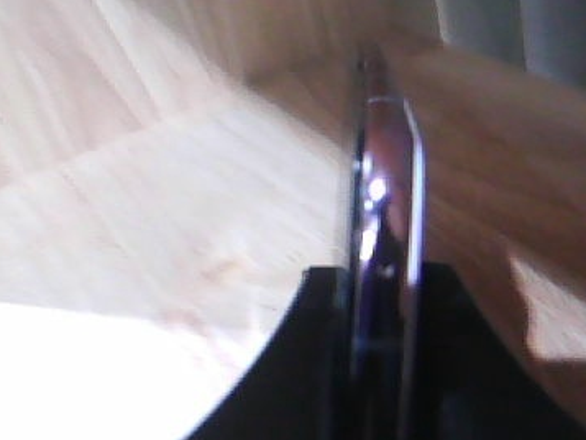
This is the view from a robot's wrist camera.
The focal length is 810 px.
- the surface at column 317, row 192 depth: 31.8 centimetres
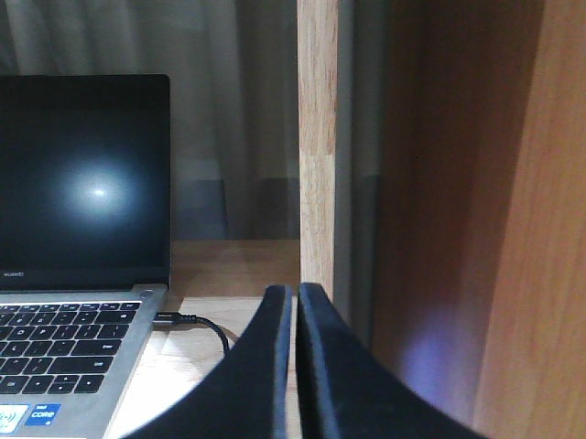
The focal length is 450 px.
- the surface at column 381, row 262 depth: 73.1 centimetres
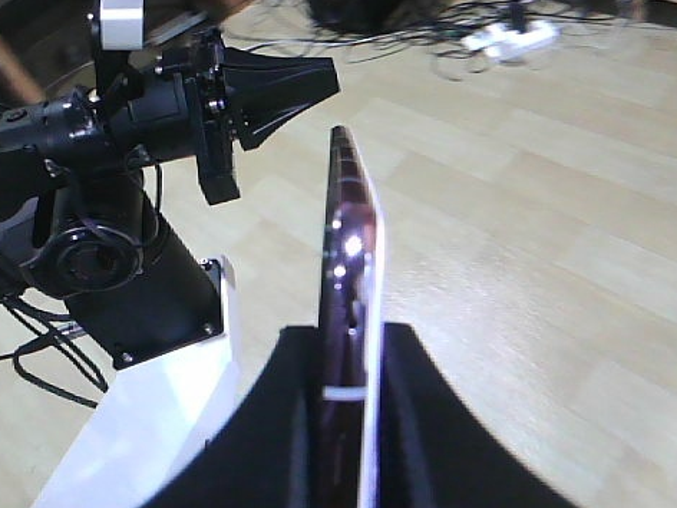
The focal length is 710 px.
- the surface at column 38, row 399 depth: 165.3 centimetres
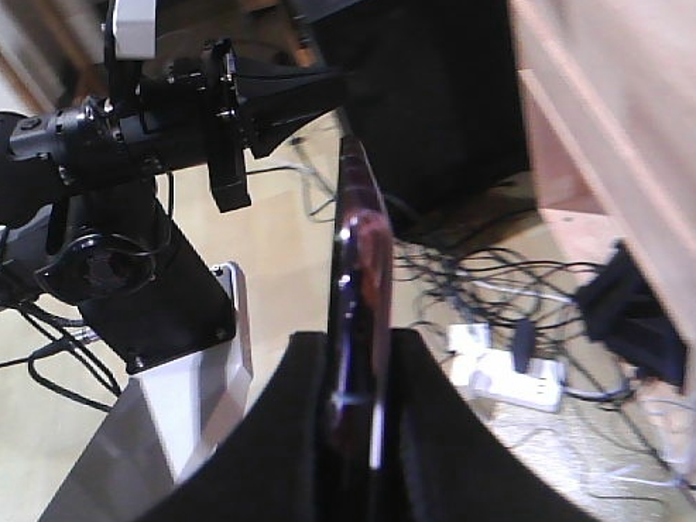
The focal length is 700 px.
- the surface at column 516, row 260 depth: 148.1 centimetres
